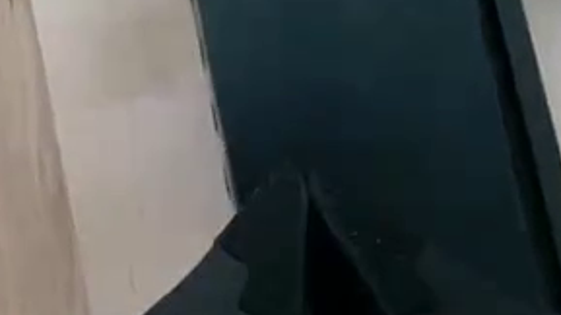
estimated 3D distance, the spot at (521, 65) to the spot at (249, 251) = 10.6 centimetres
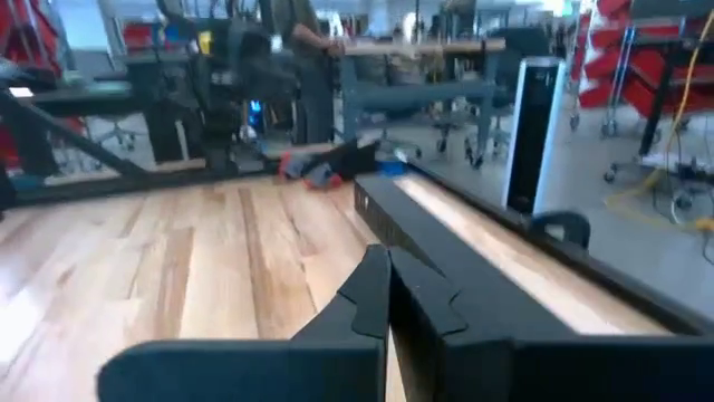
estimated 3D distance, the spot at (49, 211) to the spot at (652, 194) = 312.1 centimetres
